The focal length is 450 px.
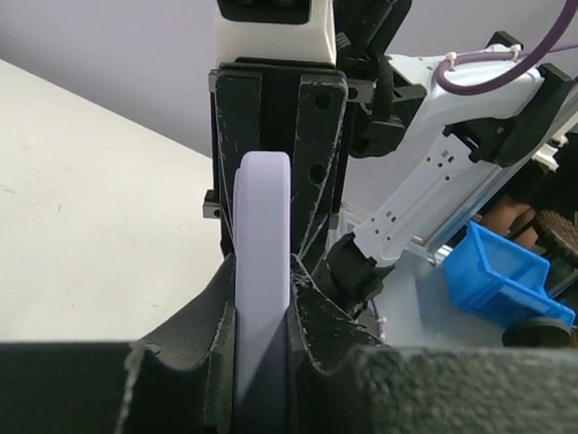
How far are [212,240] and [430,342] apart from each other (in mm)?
420

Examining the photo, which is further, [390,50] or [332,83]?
[390,50]

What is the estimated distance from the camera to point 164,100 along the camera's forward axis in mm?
875

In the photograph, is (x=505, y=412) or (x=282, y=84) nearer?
(x=505, y=412)

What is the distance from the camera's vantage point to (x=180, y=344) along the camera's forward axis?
0.076m

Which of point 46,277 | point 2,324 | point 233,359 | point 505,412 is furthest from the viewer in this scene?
point 46,277

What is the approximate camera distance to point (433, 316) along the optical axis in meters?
0.861

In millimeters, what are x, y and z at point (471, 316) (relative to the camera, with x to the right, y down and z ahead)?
(363, 199, 919)

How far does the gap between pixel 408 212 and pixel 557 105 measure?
202 millimetres

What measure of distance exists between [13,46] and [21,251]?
507mm

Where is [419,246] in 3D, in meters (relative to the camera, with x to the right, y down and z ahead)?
(0.285, 0.064, 1.008)

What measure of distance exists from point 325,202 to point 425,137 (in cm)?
70.2

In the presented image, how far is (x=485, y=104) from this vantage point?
1.437ft

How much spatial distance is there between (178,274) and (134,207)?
0.452 feet

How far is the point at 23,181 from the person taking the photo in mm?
625

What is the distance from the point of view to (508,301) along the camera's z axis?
2.944 ft

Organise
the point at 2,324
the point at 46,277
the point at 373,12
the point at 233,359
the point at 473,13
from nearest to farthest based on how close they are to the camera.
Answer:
the point at 233,359 < the point at 373,12 < the point at 2,324 < the point at 46,277 < the point at 473,13

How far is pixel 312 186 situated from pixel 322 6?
8.2cm

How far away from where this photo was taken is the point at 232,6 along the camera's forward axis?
7.72 inches

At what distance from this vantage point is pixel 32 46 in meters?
0.831

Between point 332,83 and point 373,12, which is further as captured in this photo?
point 373,12

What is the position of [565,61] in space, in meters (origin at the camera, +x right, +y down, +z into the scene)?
(0.454, -0.255, 0.753)

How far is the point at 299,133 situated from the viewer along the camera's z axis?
8.19 inches
